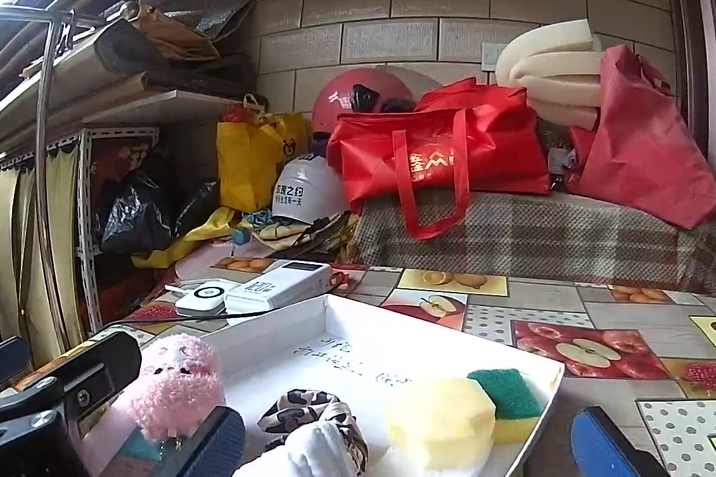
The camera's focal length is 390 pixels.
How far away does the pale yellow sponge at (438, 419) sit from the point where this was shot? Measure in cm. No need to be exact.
About 20 cm.
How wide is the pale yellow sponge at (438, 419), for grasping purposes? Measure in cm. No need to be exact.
About 6 cm.
